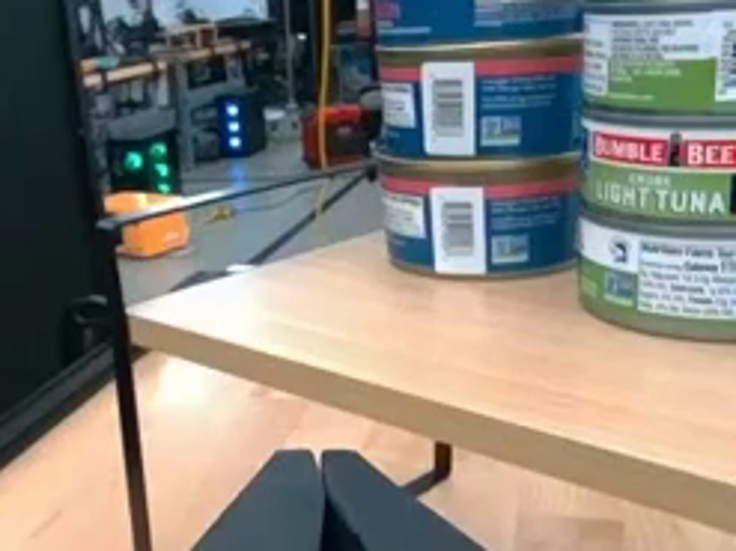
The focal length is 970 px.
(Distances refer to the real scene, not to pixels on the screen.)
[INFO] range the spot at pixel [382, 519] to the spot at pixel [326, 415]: 52 centimeters
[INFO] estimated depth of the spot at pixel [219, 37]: 548 centimeters
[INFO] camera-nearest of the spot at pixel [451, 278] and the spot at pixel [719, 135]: The spot at pixel [719, 135]
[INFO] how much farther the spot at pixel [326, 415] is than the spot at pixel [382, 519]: 52 centimeters
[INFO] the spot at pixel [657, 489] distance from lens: 23 centimeters
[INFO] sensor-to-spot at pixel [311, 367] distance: 30 centimeters
